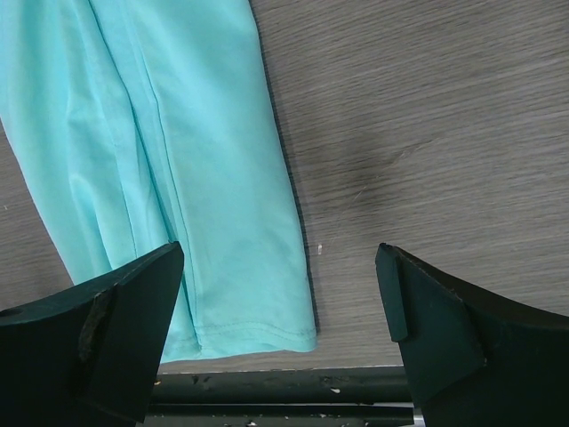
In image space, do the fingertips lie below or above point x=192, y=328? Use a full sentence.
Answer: The fingertips appear above point x=192, y=328 in the 2D image.
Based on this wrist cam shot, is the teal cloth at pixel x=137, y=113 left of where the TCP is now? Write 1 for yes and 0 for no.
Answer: 1
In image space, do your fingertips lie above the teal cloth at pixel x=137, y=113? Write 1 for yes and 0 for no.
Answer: 0.
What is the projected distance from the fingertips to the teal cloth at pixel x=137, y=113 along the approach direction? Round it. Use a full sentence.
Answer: Ignoring sideways offset, the teal cloth at pixel x=137, y=113 is ahead of the fingertips along the gripper's pointing direction by 13 cm.
